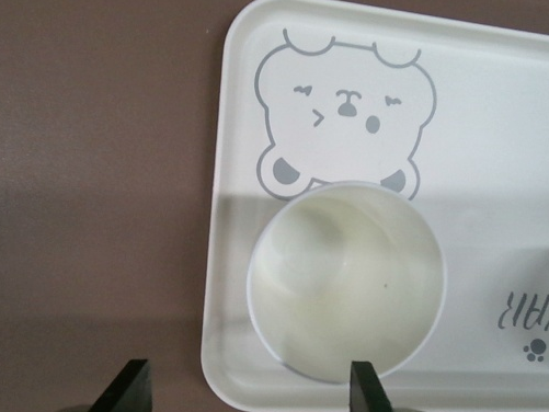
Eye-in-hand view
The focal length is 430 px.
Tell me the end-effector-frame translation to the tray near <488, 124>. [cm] 13.4 centimeters right, then 11.6 centimeters up, then 9.3 centimeters forward
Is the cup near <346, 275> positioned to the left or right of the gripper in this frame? Right
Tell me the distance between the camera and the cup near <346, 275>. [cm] About 24.0 centimeters
